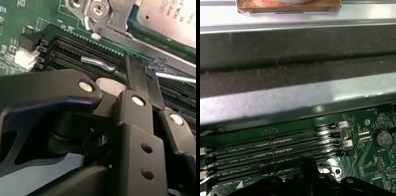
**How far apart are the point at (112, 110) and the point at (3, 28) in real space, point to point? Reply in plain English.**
Between the point at (112, 110) and the point at (3, 28), the distance is 9.2 cm.

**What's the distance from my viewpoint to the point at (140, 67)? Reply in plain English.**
The estimated depth of the point at (140, 67) from the camera is 15.0 cm.

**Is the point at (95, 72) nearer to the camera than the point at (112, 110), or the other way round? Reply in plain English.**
Of the point at (112, 110) and the point at (95, 72), the shallower in depth is the point at (112, 110).

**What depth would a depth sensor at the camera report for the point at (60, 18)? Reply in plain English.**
The z-distance from the camera to the point at (60, 18) is 16.9 cm.

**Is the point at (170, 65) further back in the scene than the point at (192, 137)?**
Yes.

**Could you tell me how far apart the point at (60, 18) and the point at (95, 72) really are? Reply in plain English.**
The 3D distance between the point at (60, 18) and the point at (95, 72) comes to 3.1 cm.

